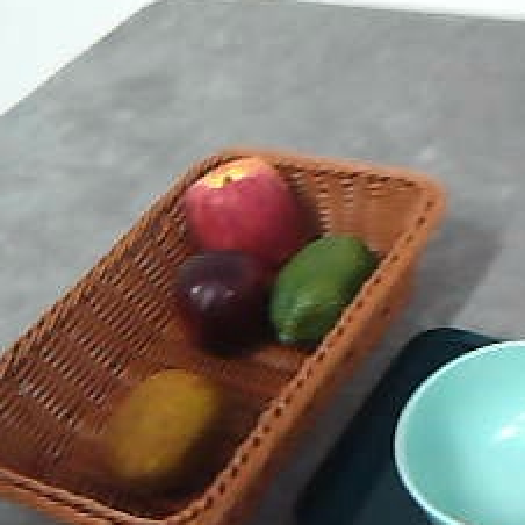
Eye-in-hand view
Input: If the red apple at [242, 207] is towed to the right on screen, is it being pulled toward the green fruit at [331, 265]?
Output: yes
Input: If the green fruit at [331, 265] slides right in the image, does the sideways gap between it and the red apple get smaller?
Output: no
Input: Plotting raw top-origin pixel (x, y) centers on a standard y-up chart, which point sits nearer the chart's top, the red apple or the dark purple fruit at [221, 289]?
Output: the dark purple fruit
